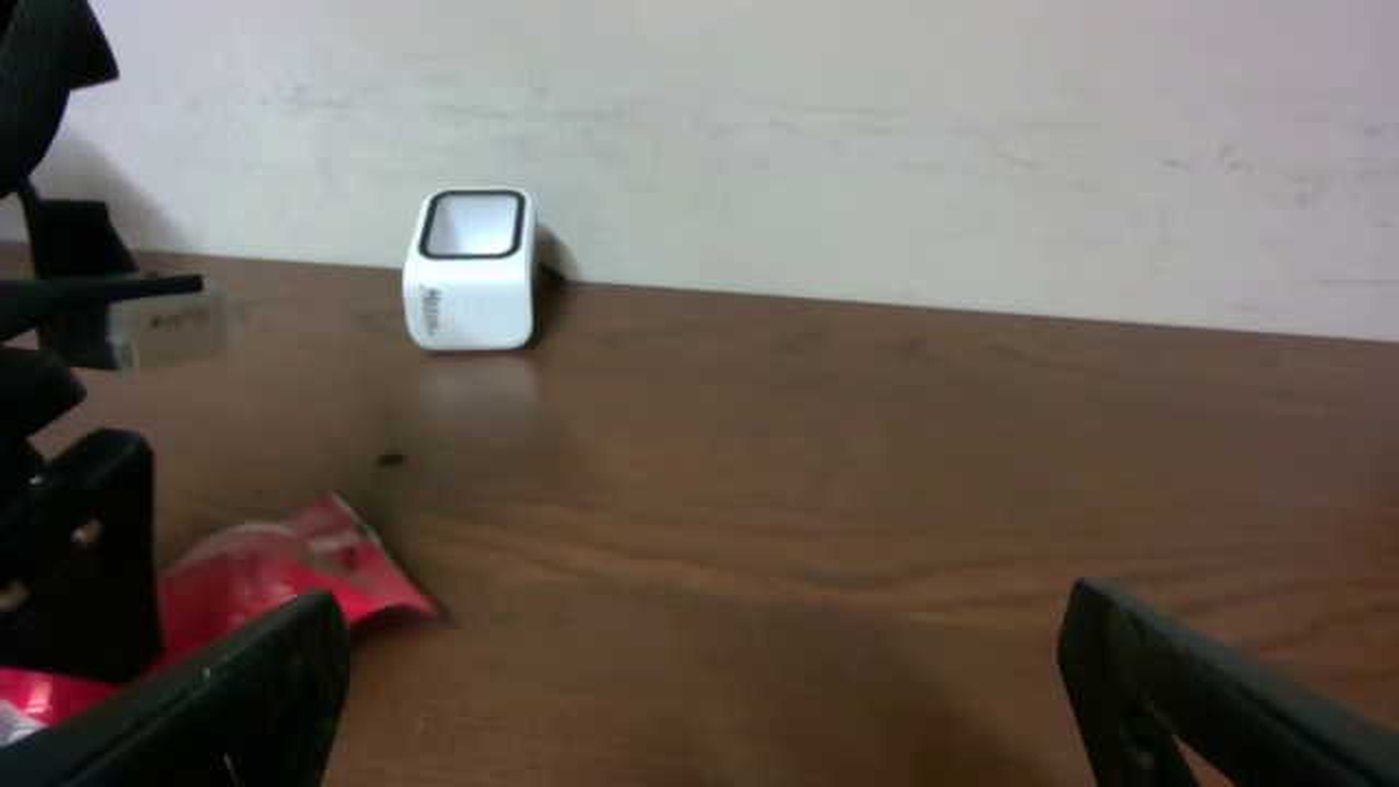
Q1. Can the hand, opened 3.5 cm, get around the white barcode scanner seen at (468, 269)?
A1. Nope

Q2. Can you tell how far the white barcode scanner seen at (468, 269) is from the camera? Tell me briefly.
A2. About 47.8 cm.

